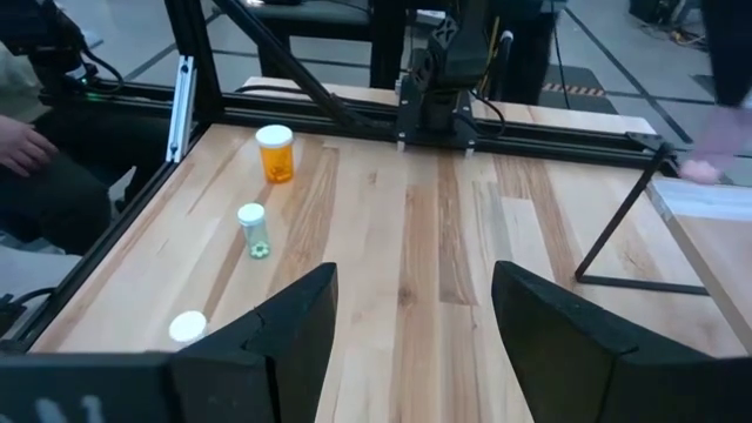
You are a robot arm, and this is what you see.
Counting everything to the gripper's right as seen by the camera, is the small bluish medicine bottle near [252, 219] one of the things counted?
no
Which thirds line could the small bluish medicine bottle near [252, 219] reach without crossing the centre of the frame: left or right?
left
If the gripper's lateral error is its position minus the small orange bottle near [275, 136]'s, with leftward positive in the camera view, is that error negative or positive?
negative
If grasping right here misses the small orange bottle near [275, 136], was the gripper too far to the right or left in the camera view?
right
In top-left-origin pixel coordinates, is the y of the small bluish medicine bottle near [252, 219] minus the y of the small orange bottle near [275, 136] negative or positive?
positive
